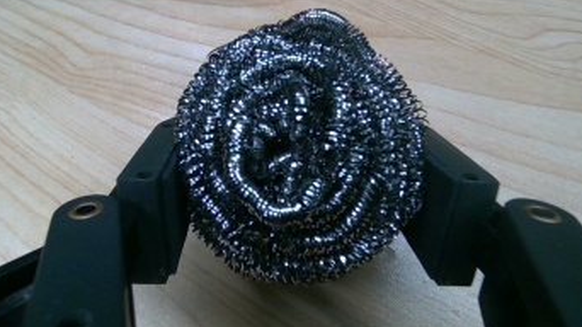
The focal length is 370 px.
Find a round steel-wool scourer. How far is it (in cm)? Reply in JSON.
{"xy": [298, 130], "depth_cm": 7.2}
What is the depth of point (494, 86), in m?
0.14
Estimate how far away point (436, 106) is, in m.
0.13
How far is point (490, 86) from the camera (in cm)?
13.6
